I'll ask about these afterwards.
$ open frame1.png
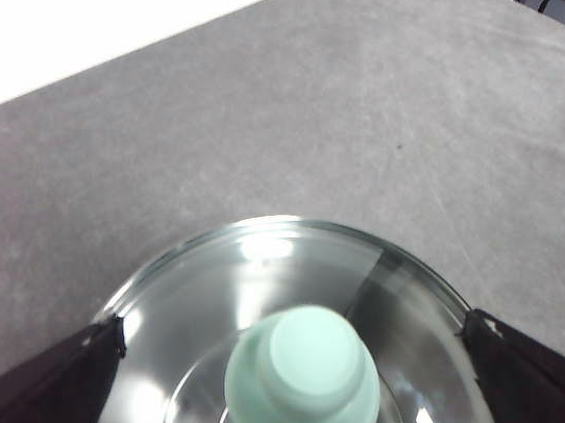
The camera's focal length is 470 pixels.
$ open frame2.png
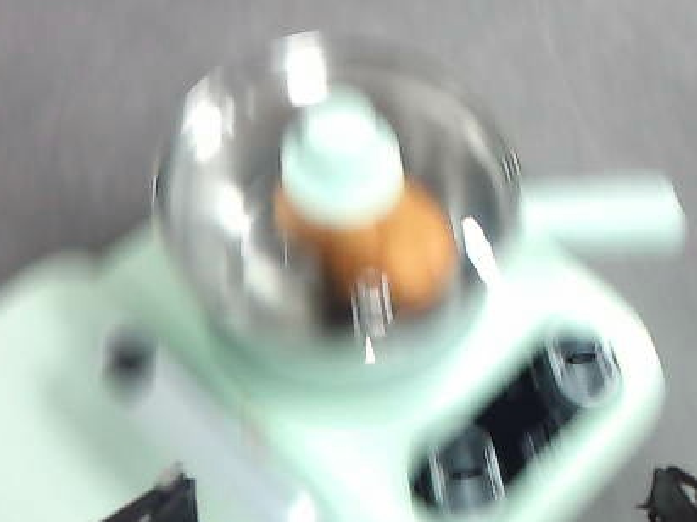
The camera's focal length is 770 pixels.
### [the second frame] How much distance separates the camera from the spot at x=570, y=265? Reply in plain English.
About 41.8 centimeters from the camera.

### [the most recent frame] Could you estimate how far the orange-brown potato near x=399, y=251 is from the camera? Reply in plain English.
Somewhere near 32.2 centimeters.

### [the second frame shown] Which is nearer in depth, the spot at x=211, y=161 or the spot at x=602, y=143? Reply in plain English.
the spot at x=211, y=161

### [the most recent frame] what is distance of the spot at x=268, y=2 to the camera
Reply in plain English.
Close to 58.3 centimeters.

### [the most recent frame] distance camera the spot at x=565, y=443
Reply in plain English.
The camera is 36.7 centimeters from the spot at x=565, y=443.

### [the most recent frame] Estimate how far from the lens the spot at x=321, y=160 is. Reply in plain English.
About 30.1 centimeters.

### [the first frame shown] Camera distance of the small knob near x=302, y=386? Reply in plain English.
Looks like 12.8 centimeters.

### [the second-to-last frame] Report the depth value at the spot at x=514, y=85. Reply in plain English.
Maybe 54.2 centimeters.

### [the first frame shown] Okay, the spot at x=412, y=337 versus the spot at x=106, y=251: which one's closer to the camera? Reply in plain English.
The spot at x=412, y=337 is nearer the lens.

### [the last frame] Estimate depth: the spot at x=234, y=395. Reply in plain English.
Depth: 38.1 centimeters.

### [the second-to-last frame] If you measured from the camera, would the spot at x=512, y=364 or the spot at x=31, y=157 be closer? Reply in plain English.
That would be the spot at x=512, y=364.

